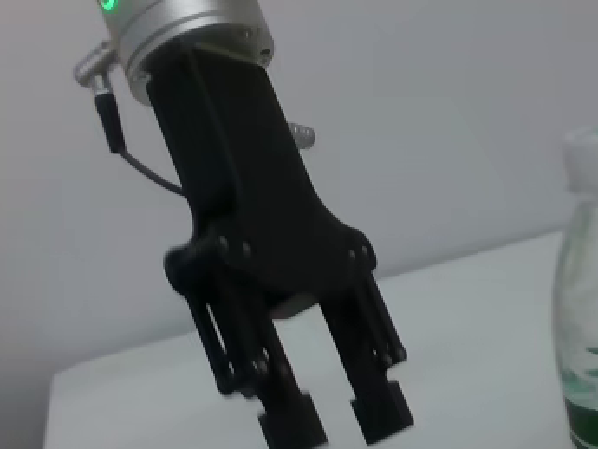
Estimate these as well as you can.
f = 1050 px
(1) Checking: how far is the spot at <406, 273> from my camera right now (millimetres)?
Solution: 949
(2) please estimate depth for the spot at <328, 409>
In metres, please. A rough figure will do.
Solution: 0.66
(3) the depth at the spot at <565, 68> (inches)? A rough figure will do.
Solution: 37
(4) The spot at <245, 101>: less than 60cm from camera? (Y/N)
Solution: Y
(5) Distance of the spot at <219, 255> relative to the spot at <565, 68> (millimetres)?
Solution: 670
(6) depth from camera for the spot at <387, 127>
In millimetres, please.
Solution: 928
